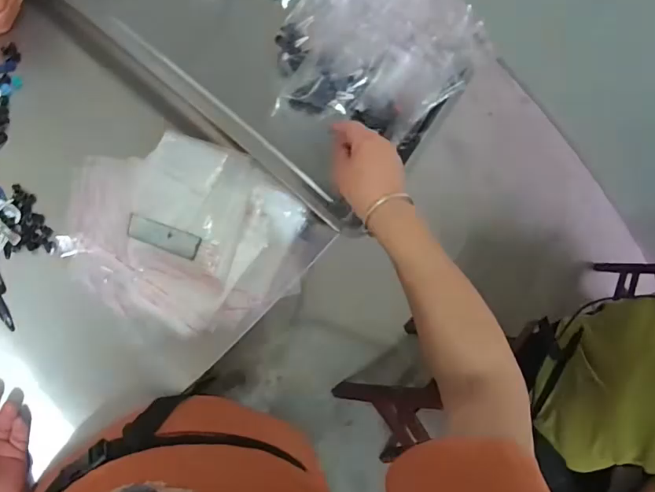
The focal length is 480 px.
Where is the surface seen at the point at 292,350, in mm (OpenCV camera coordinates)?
(-89, 289, 1320)

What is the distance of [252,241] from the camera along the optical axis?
50.9cm

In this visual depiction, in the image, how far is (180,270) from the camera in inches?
18.71

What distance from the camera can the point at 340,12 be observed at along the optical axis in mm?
588

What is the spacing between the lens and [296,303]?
4.513 feet

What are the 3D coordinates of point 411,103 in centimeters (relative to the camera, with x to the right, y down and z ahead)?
(11.9, -18.5, 62.4)

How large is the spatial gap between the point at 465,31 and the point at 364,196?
1.149 feet

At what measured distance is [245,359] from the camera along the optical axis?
1.248 meters

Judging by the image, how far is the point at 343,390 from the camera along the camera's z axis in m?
1.317

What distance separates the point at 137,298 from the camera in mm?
467

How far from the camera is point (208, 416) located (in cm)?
42.5

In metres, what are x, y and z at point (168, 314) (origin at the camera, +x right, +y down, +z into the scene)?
(-0.161, 0.072, 0.472)

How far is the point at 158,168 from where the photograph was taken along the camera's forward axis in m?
0.494
